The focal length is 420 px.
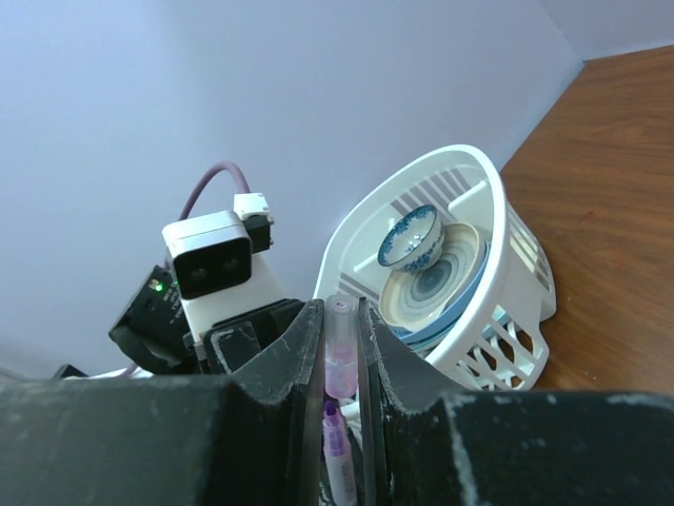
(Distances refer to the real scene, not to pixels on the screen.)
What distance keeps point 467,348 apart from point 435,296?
0.189 metres

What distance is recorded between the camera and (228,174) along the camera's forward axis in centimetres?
67.4

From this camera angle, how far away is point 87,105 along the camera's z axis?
0.592 meters

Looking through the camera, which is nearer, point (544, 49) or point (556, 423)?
point (556, 423)

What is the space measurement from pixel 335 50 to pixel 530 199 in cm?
38.7

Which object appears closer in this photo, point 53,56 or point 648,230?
point 648,230

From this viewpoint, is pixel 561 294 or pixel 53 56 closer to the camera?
pixel 561 294

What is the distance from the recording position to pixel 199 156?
25.72 inches

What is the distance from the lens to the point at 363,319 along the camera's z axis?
0.401 ft

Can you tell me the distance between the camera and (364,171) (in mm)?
729

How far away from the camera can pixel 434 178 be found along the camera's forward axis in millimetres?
652

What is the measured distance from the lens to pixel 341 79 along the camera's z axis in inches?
26.42

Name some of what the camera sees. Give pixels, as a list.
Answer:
- clear purple pen cap [340,353]

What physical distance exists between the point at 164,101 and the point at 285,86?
184 millimetres

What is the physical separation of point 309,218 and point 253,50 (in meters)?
0.279

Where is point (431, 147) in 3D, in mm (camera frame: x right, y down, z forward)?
(155, -202, 745)

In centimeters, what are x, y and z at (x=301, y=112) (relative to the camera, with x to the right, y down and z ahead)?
(-7.1, -23.9, 67.1)

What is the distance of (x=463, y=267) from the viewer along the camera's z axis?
0.559 metres
